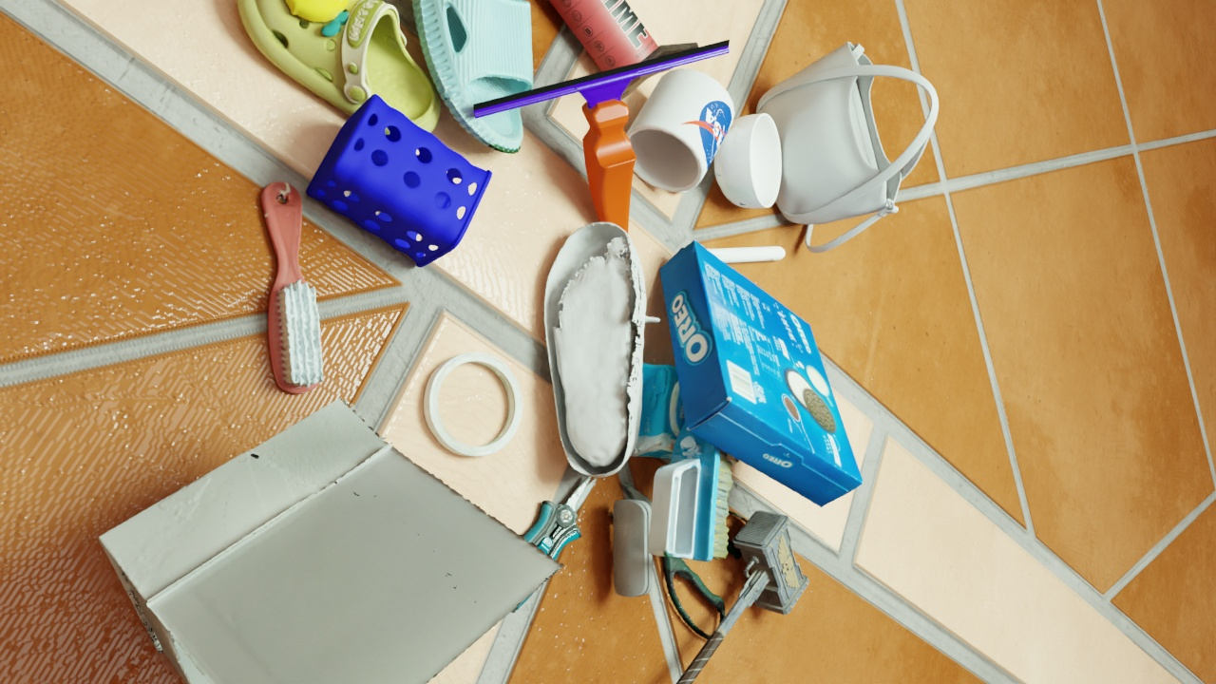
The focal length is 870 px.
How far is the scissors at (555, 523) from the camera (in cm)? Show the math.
Opposite edges: (593, 477), (549, 557)
Real size across the line of sight ≈ 8.4 cm
Apparent size = √((593 - 549)² + (557 - 477)²) = 91 px
Distance from the camera = focal length × real size / apparent size = 870 × 8.4 / 91 = 80.3 cm
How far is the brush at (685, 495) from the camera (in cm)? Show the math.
Opposite edges: (689, 431), (679, 558)
Real size across the line of sight ≈ 11.9 cm
Apparent size = √((689 - 679)² + (558 - 431)²) = 127 px
Distance from the camera = focal length × real size / apparent size = 870 × 11.9 / 127 = 81.5 cm
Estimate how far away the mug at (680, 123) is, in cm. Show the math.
Opposite edges: (713, 78), (647, 184)
Real size across the line of sight ≈ 13.2 cm
Apparent size = √((713 - 647)² + (184 - 78)²) = 125 px
Distance from the camera = focal length × real size / apparent size = 870 × 13.2 / 125 = 91.9 cm
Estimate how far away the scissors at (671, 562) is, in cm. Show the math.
Opposite edges: (628, 468), (701, 638)
Real size across the line of sight ≈ 18.8 cm
Apparent size = √((701 - 628)² + (638 - 468)²) = 185 px
Distance from the camera = focal length × real size / apparent size = 870 × 18.8 / 185 = 88.4 cm
